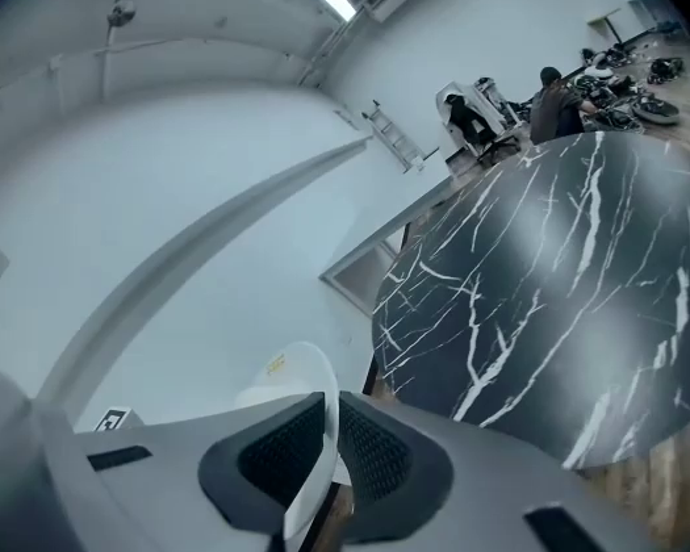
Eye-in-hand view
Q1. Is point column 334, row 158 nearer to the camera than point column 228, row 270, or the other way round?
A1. Point column 228, row 270, it seems.

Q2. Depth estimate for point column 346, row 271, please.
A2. 1585 millimeters or so.

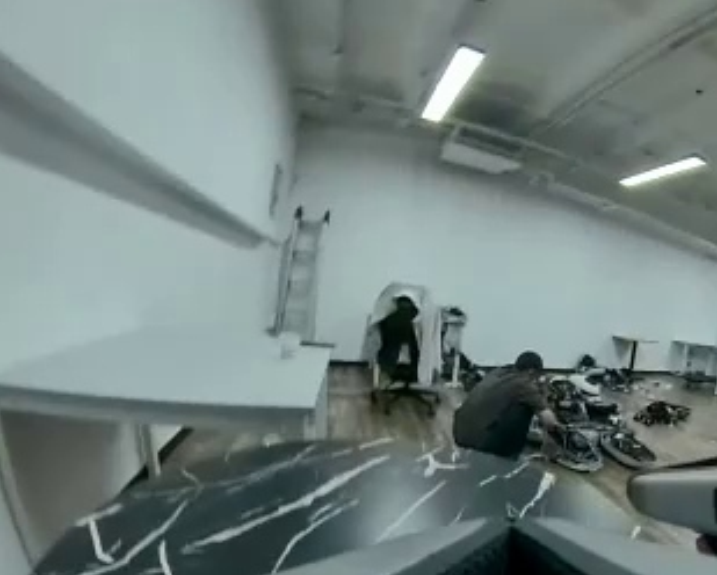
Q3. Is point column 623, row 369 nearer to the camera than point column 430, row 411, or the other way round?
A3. Point column 430, row 411, it seems.

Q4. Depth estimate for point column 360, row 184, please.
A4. 4529 millimeters or so.

